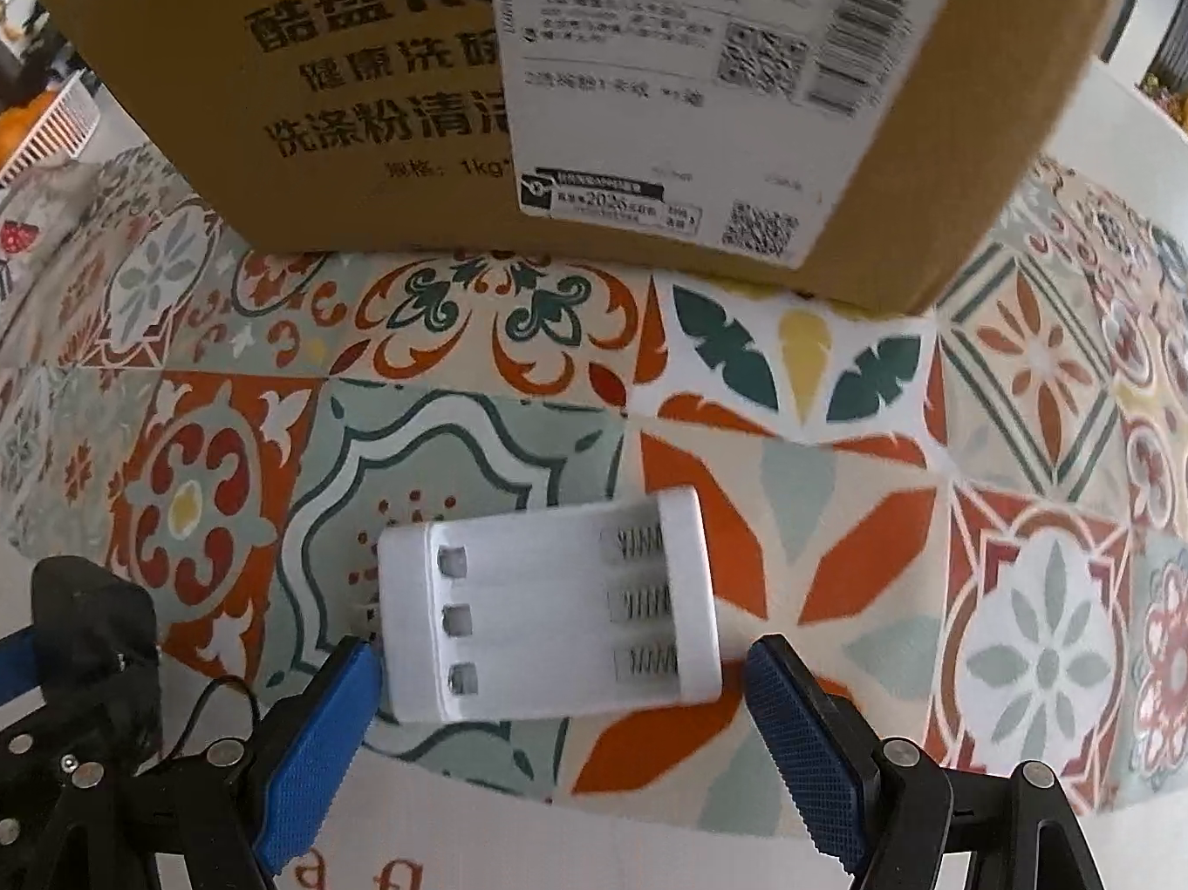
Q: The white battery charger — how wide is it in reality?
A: roughly 4.7 centimetres
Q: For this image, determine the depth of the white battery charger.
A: roughly 11.8 centimetres
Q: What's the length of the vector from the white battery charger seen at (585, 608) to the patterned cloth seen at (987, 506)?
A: roughly 11.6 centimetres
